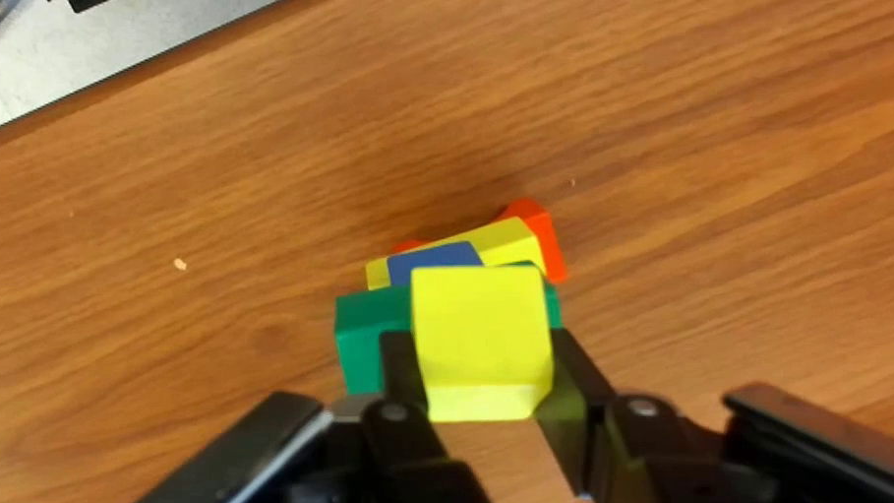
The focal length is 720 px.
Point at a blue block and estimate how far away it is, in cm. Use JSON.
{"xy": [447, 251], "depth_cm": 23.9}
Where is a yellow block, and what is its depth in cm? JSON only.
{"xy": [478, 305], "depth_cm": 16.1}
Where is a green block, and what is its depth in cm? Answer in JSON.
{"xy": [374, 312], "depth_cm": 20.0}
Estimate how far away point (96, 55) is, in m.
1.017
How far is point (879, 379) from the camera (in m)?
0.325
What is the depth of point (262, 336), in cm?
31.5
